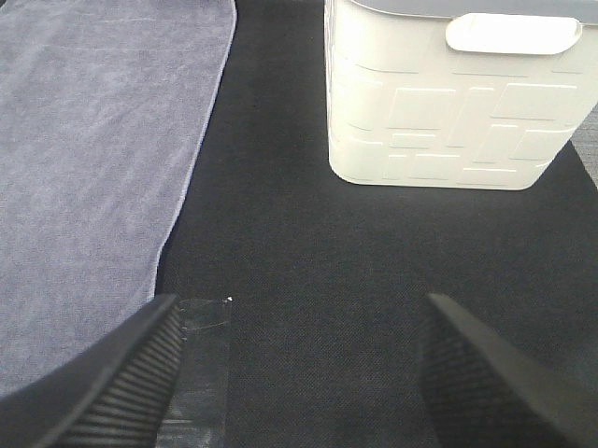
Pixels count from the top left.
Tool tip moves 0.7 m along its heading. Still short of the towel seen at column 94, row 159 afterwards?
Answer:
nope
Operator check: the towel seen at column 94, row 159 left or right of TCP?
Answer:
left
